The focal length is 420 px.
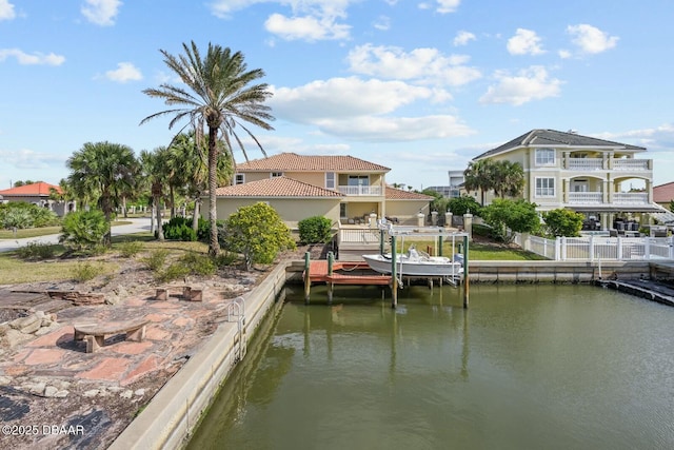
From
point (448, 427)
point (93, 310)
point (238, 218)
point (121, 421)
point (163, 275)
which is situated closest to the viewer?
point (121, 421)

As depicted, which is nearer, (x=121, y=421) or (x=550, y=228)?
(x=121, y=421)

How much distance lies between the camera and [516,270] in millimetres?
22594

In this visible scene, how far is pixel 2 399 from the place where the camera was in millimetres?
7129

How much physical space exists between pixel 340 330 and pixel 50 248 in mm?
16648

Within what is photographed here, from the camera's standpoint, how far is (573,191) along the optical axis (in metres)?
36.6

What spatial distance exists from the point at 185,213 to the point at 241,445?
65948mm

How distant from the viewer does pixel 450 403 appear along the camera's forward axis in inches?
366

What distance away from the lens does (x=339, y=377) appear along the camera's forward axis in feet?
35.0

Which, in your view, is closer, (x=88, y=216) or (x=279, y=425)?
(x=279, y=425)

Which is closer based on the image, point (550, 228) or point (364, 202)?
point (550, 228)

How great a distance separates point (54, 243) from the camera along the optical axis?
1084 inches

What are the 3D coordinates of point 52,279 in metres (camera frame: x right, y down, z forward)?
(-10.99, 2.11, 16.33)

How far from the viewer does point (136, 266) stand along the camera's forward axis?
1917 centimetres

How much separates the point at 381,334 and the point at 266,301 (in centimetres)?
474

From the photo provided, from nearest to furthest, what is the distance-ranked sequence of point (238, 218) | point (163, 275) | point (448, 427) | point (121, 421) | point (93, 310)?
point (121, 421) < point (448, 427) < point (93, 310) < point (163, 275) < point (238, 218)

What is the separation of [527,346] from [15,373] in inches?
516

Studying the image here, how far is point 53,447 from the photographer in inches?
231

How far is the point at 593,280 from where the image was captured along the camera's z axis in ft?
73.9

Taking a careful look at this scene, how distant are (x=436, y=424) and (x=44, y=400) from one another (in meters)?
7.07

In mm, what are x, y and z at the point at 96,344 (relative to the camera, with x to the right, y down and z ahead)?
(-5317, 2629, 9352)

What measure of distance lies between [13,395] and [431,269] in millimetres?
15095

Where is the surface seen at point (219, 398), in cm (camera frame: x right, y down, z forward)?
(-254, 377, 917)
